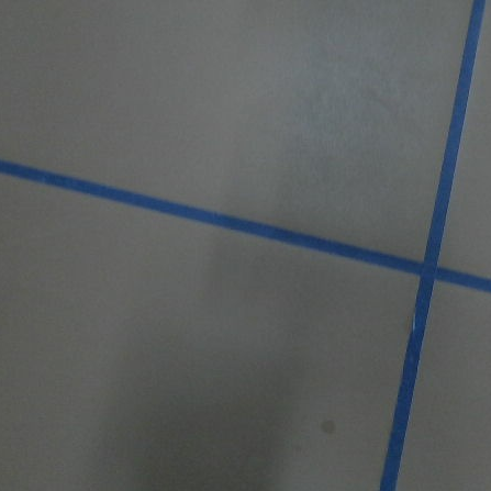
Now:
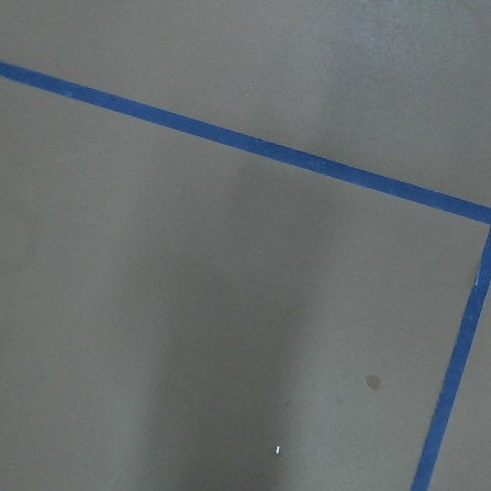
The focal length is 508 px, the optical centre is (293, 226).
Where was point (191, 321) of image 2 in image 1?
[156, 382]
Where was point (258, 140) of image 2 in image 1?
[215, 213]
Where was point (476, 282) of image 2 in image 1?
[413, 328]
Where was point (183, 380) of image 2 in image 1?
[149, 442]
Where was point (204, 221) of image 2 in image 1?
[168, 287]
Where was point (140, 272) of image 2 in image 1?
[107, 338]
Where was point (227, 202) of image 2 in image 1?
[189, 269]
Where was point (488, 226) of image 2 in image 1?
[418, 277]
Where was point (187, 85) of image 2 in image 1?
[151, 170]
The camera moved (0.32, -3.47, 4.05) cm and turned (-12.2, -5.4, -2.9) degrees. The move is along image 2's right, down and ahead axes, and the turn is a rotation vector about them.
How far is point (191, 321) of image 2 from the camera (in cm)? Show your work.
In image 1: (156, 382)
Lens distortion: small
Without the rotation = (156, 382) rotated by (12.2, 5.4, 2.9) degrees = (206, 262)
Parallax in y = 262 - 321 = -59 px
Pixels from centre = 262 - 226 = 36 px
Depth = (focal length · move down - pixels from centre · move ahead) / parallax = (508 · (-3.47) - 36 · 4.05) / (-59) = (-1762.76 - 145.8) / (-59) = -1908.56 / (-59) = 32.3 cm
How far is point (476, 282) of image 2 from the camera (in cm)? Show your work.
In image 1: (413, 328)
Lens distortion: small
Without the rotation = (413, 328) rotated by (12.2, 5.4, 2.9) degrees = (459, 227)
Parallax in y = 227 - 282 = -55 px
Pixels from centre = 227 - 226 = 1 px
Depth = (focal length · move down - pixels from centre · move ahead) / parallax = (508 · (-3.47) - 1 · 4.05) / (-55) = (-1762.76 - 4.05) / (-55) = -1766.81 / (-55) = 32.1 cm
